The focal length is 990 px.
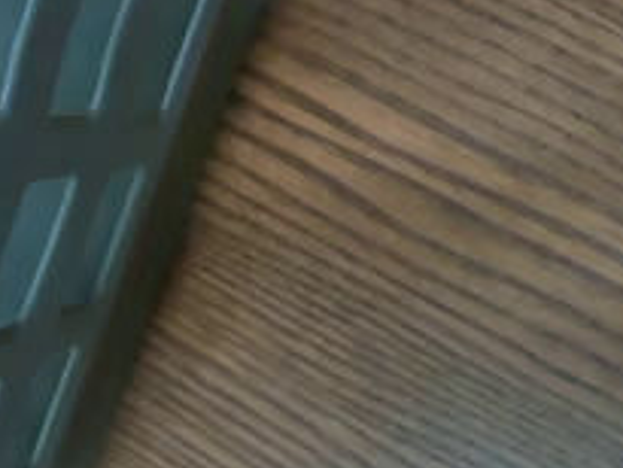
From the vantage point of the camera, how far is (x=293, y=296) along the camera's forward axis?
0.236 metres

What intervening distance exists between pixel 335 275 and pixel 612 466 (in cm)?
7.6

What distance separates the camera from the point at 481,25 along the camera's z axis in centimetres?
21.3

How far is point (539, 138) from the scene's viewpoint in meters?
0.209

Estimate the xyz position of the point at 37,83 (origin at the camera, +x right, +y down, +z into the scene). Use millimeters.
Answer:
(-42, -24, 175)

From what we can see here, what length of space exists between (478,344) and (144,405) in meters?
0.086

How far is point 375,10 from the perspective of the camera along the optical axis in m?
0.223

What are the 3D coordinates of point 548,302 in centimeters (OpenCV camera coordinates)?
(5.1, 1.5, 21.0)

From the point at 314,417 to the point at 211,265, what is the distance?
0.043 meters

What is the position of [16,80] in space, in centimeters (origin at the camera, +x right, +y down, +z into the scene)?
(-4.3, -2.3, 16.9)

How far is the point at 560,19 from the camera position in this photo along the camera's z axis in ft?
0.673

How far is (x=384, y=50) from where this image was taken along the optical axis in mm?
222

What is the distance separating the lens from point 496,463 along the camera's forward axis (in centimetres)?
21.7

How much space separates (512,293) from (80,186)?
0.088 metres

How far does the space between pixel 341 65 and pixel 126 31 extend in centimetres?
5.3

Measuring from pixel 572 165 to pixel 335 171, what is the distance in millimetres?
54

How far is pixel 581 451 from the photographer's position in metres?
0.209

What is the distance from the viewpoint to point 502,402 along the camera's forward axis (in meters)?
0.216
